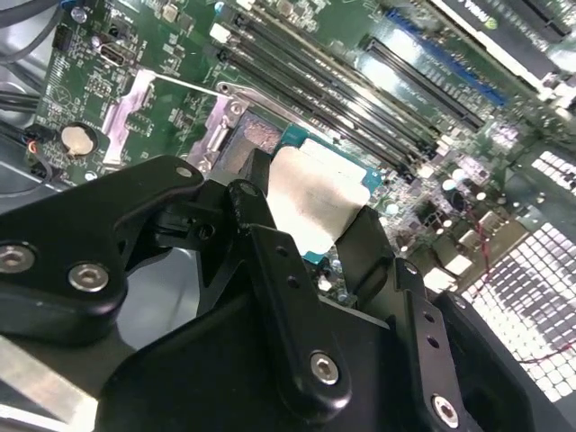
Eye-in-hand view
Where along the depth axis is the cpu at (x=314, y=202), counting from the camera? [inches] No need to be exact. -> Approximately 6in.
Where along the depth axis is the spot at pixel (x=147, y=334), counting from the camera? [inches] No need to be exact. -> Approximately 8in.
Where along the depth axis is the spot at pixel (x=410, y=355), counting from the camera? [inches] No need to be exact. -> Approximately 3in.
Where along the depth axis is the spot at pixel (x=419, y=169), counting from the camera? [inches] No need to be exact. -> Approximately 9in.
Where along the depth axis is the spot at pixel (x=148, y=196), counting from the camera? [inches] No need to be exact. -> Approximately 3in.
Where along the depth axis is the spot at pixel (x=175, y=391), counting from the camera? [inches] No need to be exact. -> Approximately 2in.
